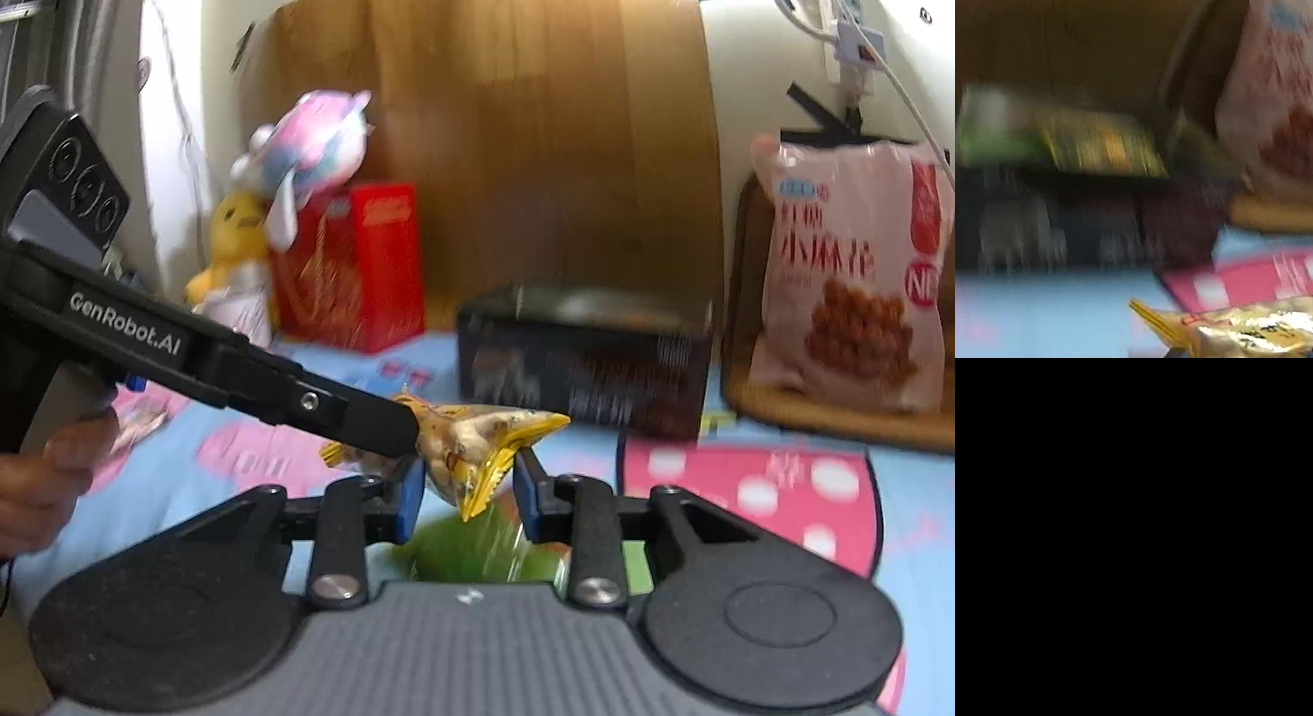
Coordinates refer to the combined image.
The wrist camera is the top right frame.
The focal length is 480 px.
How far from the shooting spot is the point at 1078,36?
0.433 meters

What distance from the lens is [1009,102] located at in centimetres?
37.3

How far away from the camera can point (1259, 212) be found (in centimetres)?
44.3

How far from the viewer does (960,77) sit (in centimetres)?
41.8

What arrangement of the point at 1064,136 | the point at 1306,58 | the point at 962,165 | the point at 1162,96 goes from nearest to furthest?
the point at 962,165
the point at 1064,136
the point at 1306,58
the point at 1162,96

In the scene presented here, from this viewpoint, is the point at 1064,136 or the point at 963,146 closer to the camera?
the point at 963,146

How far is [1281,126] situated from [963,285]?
1.081ft

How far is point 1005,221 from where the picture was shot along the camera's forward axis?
290 mm

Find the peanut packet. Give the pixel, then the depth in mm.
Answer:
[1258, 346], 142 mm

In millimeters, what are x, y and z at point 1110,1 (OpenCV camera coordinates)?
(-28, -162, 417)

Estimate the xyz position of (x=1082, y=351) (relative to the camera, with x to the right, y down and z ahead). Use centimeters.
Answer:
(-3.3, 9.9, 26.6)

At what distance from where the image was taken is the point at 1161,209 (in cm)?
32.5

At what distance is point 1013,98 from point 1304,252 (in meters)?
0.292

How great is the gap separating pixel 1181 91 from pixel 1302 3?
0.158 meters

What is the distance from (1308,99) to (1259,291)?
20.7 cm

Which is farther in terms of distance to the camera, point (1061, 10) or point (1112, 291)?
point (1061, 10)

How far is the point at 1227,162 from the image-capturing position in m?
0.345

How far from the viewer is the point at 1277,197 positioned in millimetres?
489
